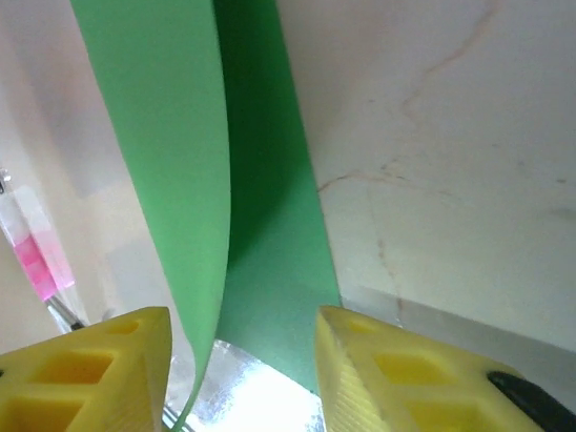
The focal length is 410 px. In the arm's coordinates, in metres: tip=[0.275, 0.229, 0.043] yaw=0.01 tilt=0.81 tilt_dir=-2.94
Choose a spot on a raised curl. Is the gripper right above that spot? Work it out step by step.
Raised curl: at (166, 138)
Where the gripper would land: (328, 257)
Offset right in the image ≈ -0.065 m
Offset up in the image ≈ 0.013 m
Image right, in the arm's axes = (cos(yaw), sin(yaw)) = (cos(0.01), sin(0.01)) = (1.000, 0.010)
Image up, in the arm's axes = (-sin(yaw), cos(yaw)) = (-0.010, 1.000)
Move = offset right · image right + offset up · image up = -0.065 · (1.000, 0.010) + 0.013 · (-0.010, 1.000) = (-0.065, 0.012) m
Goal = tip + move = (0.275, 0.229) + (-0.065, 0.012) = (0.210, 0.241) m
Length of the move = √((-0.065)² + 0.012²) = 0.066 m
Lined up (within 0.02 m)? 0.066 ≥ 0.02, so no
